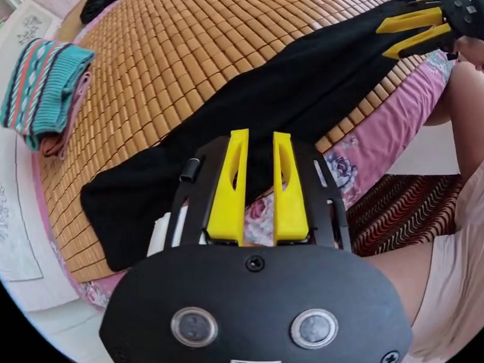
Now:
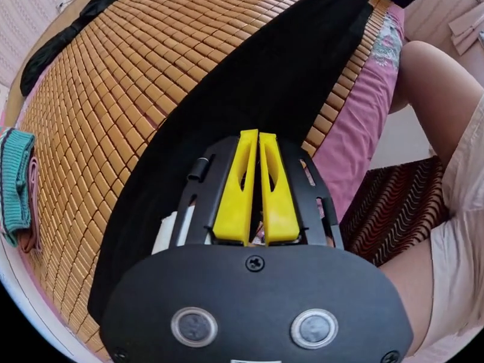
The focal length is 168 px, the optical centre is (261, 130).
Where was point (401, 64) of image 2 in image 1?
[451, 78]
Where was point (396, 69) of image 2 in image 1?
[445, 81]
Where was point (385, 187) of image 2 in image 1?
[405, 191]
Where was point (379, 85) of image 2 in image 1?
[427, 87]
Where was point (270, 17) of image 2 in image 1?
[346, 2]
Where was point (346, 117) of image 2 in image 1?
[393, 102]
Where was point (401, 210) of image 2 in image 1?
[415, 213]
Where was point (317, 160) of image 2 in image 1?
[362, 128]
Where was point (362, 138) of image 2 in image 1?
[402, 125]
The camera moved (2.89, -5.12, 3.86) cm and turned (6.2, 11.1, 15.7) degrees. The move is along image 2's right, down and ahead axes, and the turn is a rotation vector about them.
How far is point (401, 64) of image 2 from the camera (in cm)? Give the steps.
Match in image 1: (451, 78)
Lens distortion: too large to triangulate
Depth by eye ~ 31.0 cm
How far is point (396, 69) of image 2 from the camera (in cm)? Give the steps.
Match in image 1: (445, 81)
Lens distortion: too large to triangulate
Depth by eye ~ 29.4 cm
